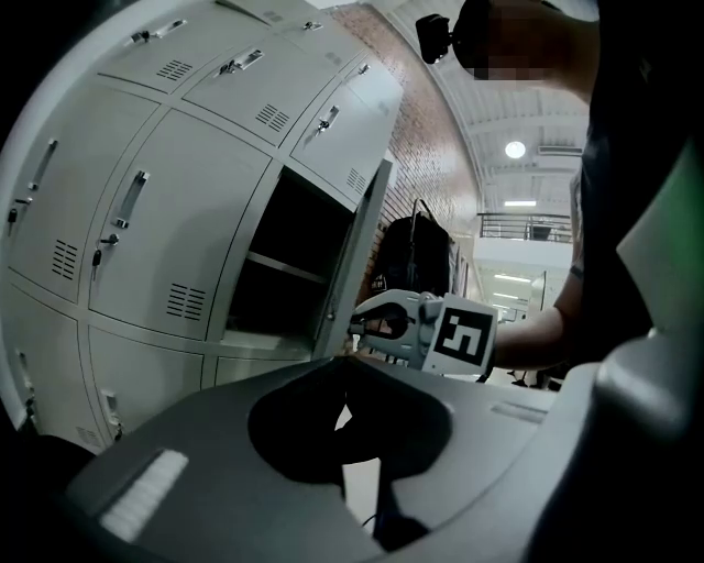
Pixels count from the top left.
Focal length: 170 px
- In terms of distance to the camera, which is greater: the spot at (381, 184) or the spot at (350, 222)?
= spot at (350, 222)
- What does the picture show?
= A fisheye view of a bank of light grey lockers, one of them open, with a person holding a gripper that has a black-and-white marker near its door.
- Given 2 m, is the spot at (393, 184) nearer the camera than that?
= yes
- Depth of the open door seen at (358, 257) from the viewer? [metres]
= 0.332
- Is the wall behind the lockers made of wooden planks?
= No, it's brick.
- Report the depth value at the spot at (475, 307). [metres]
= 0.145
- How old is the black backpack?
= Can't tell from the photo.
